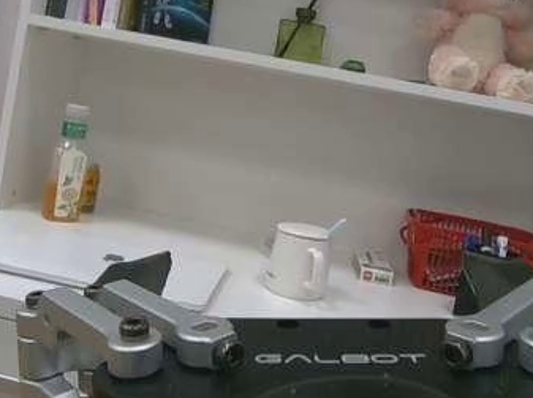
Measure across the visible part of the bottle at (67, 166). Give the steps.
True size ~ 19.1 cm
Edge pixels: (58, 220), (79, 106)
Size in pixels = sqrt((79 - 58)**2 + (220 - 106)**2) = 116 px
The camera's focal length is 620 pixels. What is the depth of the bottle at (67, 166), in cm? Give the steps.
Depth = focal length * true size / size in pixels = 620 * 19.1 / 116 = 102.1 cm
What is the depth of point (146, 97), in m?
1.23
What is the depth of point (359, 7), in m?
1.18
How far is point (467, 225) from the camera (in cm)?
115.8
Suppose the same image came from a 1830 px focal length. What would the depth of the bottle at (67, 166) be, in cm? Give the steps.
Depth = focal length * true size / size in pixels = 1830 * 19.1 / 116 = 301.3 cm
